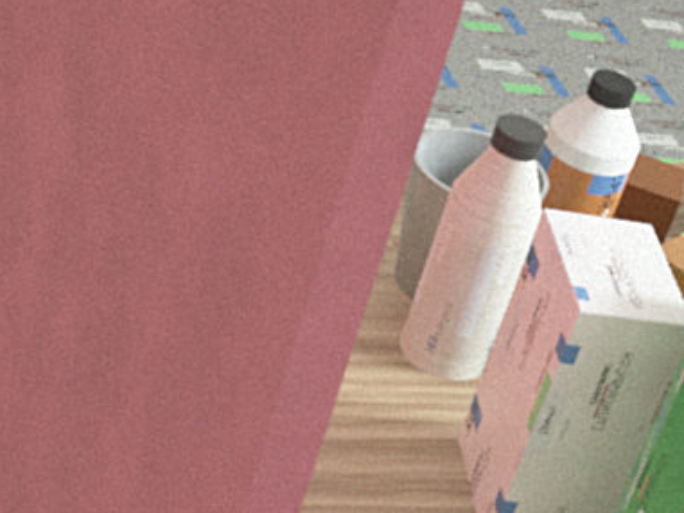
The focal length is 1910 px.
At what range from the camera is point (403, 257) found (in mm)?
1207

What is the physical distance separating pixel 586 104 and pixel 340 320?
67.3 centimetres

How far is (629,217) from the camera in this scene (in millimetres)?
1318

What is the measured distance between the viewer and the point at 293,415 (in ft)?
2.016

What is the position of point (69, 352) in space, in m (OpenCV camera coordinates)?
(-0.124, 0.044, 0.871)

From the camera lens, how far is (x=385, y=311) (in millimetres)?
1194

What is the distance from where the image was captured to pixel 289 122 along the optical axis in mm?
608

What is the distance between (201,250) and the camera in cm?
68.9

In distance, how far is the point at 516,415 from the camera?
1.015m

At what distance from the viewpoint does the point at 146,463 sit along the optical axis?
0.745 meters

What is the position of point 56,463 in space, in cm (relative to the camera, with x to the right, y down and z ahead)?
(-13.1, 9.5, 88.4)
